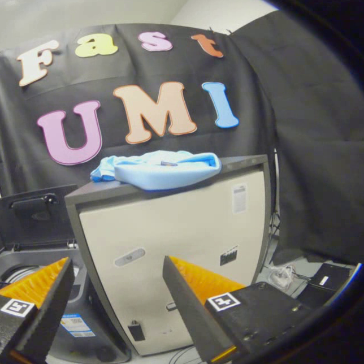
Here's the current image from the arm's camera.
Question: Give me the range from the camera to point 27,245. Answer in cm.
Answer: 42.3

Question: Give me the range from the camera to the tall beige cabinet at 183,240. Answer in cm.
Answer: 28.9

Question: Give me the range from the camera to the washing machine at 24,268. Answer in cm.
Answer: 38.3

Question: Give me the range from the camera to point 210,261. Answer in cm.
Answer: 32.1

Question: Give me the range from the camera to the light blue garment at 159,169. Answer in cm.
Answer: 24.4

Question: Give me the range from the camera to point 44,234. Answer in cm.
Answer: 44.6

